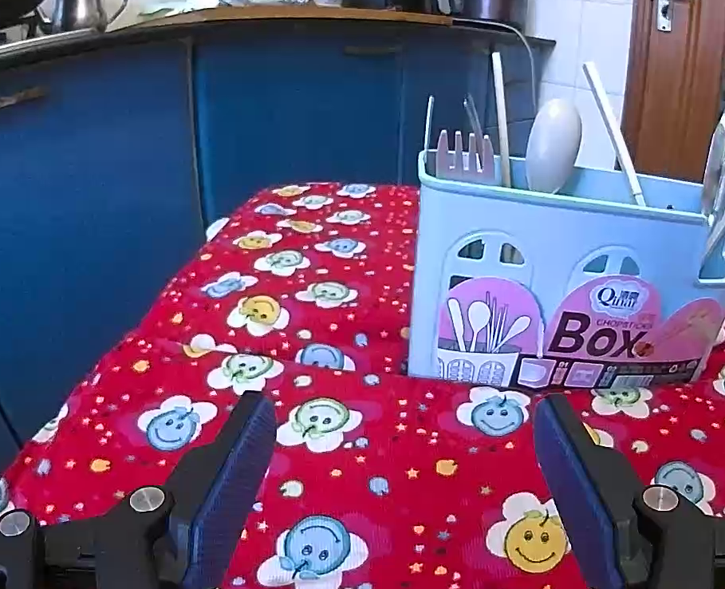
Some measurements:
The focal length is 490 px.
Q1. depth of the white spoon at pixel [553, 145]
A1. 228 mm

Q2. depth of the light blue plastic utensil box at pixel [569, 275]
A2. 218 mm

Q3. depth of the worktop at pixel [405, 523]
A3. 180 mm

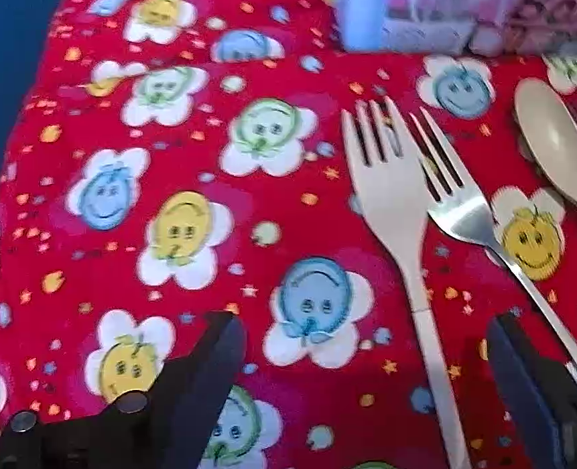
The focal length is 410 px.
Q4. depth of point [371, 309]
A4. 138 mm

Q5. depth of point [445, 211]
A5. 147 mm

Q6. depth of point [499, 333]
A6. 95 mm

